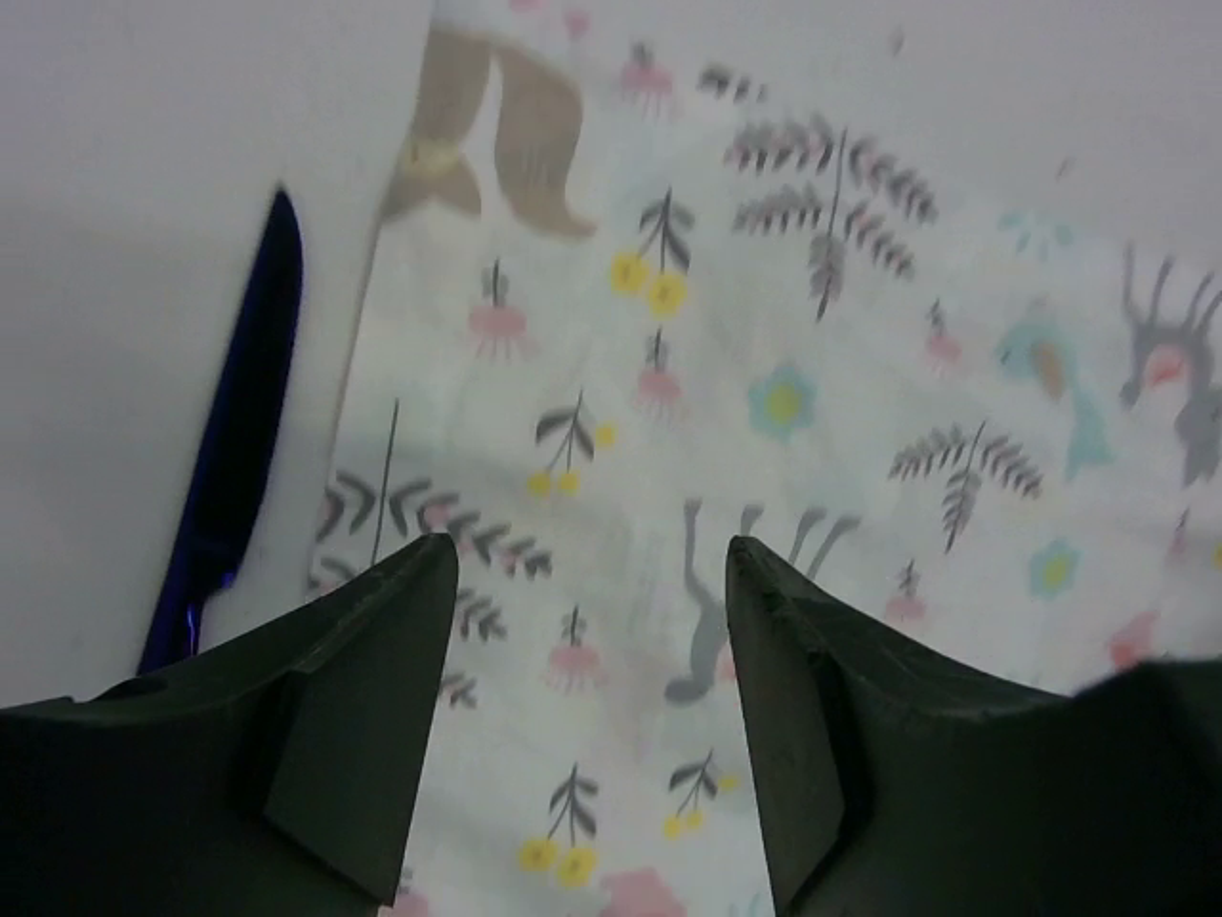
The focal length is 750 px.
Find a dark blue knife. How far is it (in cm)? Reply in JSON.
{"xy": [243, 421], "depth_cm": 21.6}
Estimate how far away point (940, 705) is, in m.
0.063
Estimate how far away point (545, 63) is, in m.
0.230
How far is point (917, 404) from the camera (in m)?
0.276
